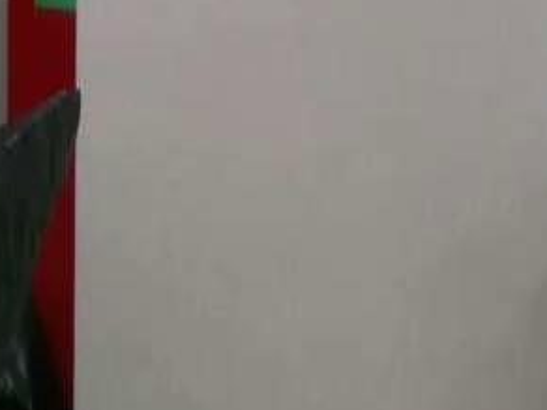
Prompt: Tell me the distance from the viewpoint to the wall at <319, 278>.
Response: 19.7 inches or so.

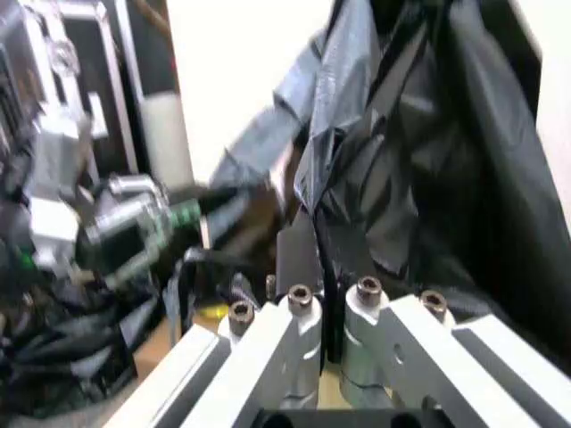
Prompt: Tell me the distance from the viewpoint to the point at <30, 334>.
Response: 26.2 inches or so.

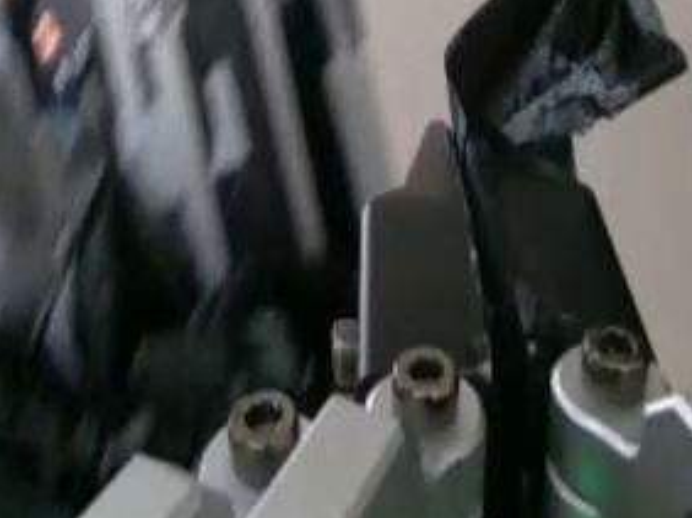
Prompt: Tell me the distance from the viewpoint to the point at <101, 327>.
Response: 35.2 inches or so.

